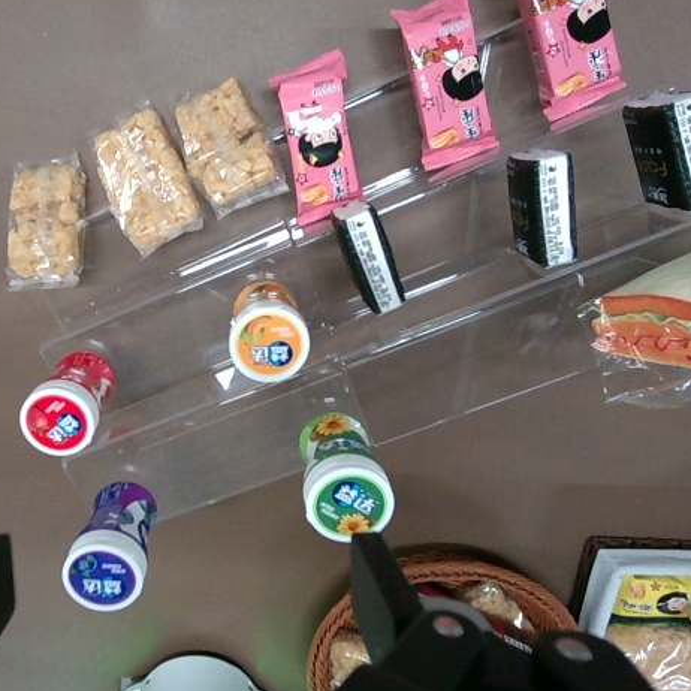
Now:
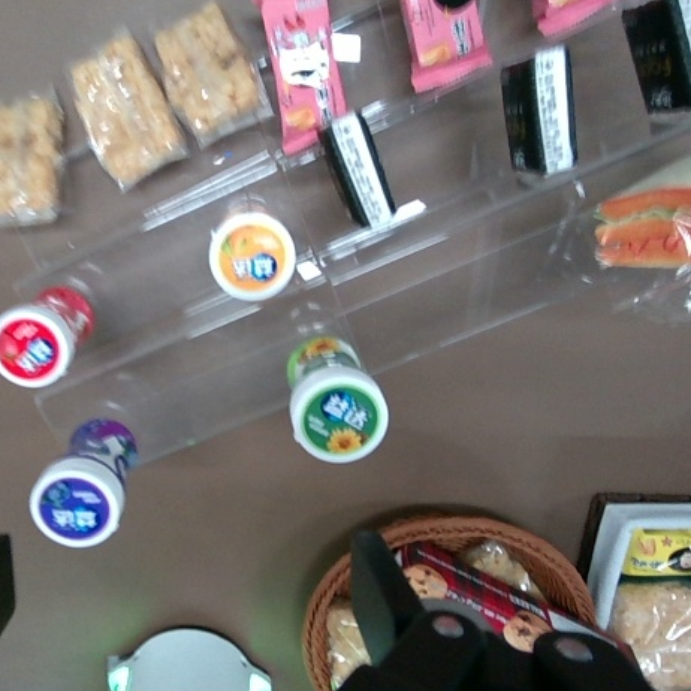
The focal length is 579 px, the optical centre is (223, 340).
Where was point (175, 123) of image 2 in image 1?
[194, 194]
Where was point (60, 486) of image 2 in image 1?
[89, 558]
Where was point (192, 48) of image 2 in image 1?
[210, 122]
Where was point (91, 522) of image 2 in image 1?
[117, 590]
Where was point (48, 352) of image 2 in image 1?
[75, 424]
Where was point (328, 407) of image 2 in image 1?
[338, 494]
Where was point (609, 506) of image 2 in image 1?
[601, 550]
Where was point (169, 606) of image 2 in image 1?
[180, 634]
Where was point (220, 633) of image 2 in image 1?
[228, 659]
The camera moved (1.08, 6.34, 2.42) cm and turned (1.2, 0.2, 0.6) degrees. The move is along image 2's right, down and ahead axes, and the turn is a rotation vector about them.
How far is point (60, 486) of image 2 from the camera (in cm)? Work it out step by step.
Match in image 1: (89, 558)
Lens distortion: small
Corrected for the turn = (89, 558) rotated by (-1.2, -0.2, -0.6) degrees = (88, 574)
Disparity in y = 574 - 486 = 88 px
Pixels from centre = 574 - 340 = 234 px
Depth = (focal length · move down - pixels from centre · move ahead) / disparity = (579 · 6.34 - 234 · 2.42) / 88 = (3670.86 - 566.28) / 88 = 3104.58 / 88 = 35.3 cm
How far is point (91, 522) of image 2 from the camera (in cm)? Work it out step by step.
Match in image 1: (117, 590)
Lens distortion: small
Corrected for the turn = (117, 590) rotated by (-1.2, -0.2, -0.6) degrees = (117, 606)
Disparity in y = 606 - 522 = 84 px
Pixels from centre = 606 - 340 = 266 px
Depth = (focal length · move down - pixels from centre · move ahead) / disparity = (579 · 6.34 - 266 · 2.42) / 84 = (3670.86 - 643.72) / 84 = 3027.14 / 84 = 36.0 cm
